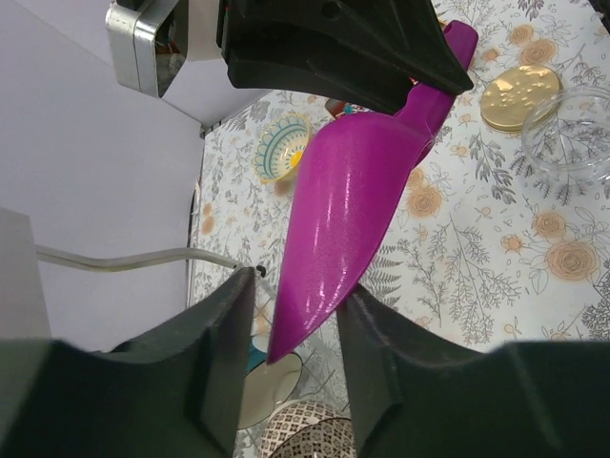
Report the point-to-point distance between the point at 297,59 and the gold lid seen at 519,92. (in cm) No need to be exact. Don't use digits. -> Thirty-five centimetres.
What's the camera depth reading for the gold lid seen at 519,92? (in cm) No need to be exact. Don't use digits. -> Forty-three centimetres.
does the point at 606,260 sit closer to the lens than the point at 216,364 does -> Nope.
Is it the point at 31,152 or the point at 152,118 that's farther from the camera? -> The point at 152,118.
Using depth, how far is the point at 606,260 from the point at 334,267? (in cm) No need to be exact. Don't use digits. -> Thirty-five centimetres.
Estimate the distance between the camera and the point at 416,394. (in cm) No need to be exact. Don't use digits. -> Five centimetres.
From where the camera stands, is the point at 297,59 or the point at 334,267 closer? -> The point at 334,267.
